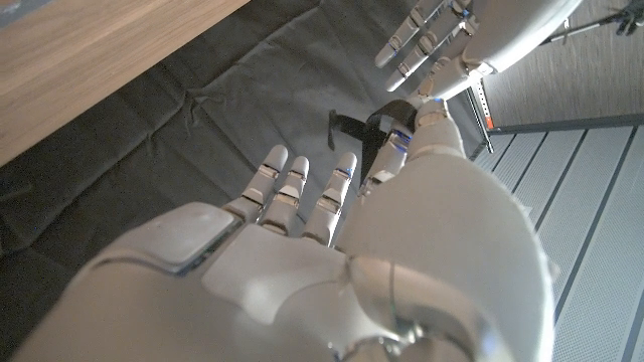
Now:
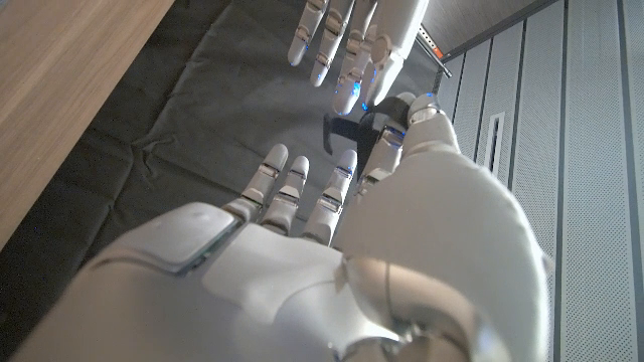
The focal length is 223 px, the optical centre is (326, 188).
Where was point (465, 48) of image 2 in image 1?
[517, 130]
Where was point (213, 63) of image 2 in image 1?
[282, 51]
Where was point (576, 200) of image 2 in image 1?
[570, 325]
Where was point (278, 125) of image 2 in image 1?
[316, 127]
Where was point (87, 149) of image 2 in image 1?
[150, 78]
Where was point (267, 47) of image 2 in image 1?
[334, 56]
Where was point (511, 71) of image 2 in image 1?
[554, 172]
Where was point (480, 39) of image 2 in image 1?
[535, 128]
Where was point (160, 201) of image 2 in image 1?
[190, 149]
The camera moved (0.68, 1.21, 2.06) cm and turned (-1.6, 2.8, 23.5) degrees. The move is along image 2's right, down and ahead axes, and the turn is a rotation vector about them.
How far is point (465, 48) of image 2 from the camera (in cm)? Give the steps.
Match in image 1: (517, 130)
Lens distortion: small, but non-square pixels can throw off triangulation
Depth by eye ≈ 164.6 cm
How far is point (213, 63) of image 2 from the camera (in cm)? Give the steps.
Match in image 1: (282, 51)
Lens distortion: small, but non-square pixels can throw off triangulation
Depth by eye ≈ 52.5 cm
